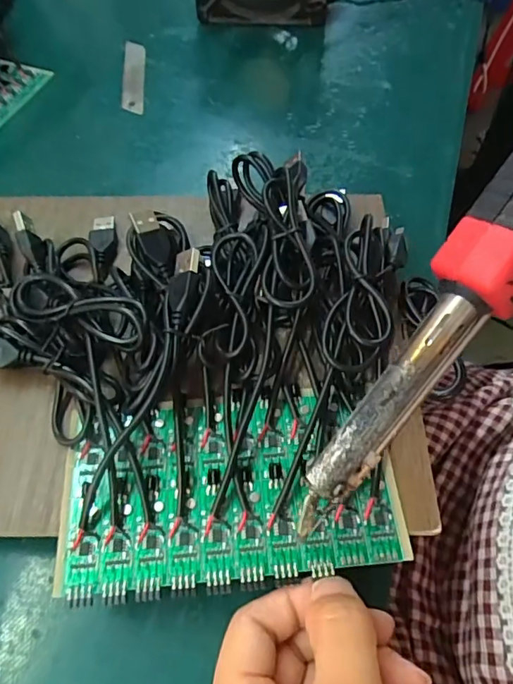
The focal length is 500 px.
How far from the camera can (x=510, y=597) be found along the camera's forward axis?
279 mm

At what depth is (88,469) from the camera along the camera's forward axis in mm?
221

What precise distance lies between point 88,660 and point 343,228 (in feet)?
0.799

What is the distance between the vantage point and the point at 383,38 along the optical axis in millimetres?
458

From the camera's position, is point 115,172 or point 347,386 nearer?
point 347,386

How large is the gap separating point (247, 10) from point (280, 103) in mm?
123

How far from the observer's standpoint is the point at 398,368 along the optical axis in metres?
0.175

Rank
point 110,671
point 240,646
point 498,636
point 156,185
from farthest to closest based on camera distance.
point 156,185
point 498,636
point 110,671
point 240,646

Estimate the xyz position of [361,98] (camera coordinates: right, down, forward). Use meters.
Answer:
(0.085, -0.199, 0.409)

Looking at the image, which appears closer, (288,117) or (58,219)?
(58,219)

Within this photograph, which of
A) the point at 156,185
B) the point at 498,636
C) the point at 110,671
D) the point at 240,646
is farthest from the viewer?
the point at 156,185

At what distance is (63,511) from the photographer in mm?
213

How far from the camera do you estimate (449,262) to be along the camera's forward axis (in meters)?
0.171

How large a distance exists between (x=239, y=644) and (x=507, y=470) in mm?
235

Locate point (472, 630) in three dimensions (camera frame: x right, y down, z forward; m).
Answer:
(0.127, 0.170, 0.296)

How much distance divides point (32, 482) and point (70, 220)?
159mm

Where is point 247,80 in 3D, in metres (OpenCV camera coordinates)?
(-0.008, -0.228, 0.438)

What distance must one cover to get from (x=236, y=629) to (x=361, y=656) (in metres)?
0.048

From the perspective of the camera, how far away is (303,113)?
401 millimetres

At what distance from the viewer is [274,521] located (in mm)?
209

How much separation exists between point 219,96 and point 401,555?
0.369 meters

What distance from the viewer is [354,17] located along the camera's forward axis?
1.537 feet

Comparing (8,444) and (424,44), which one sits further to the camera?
(424,44)
